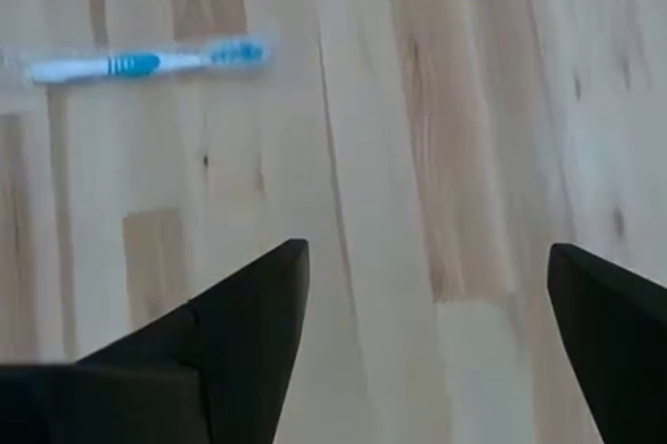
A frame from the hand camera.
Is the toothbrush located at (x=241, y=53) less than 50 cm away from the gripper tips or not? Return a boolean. true
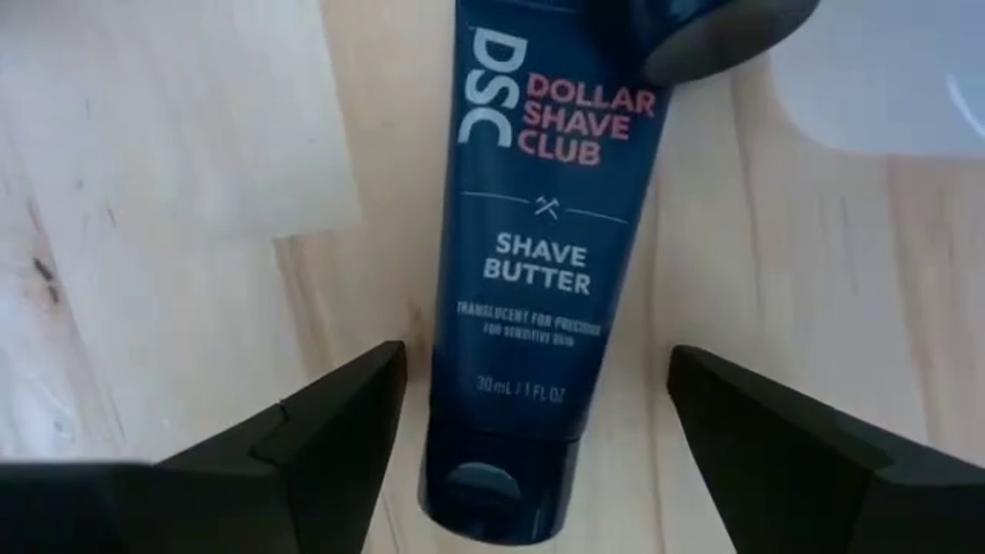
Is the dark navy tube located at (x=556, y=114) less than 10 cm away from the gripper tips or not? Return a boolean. true
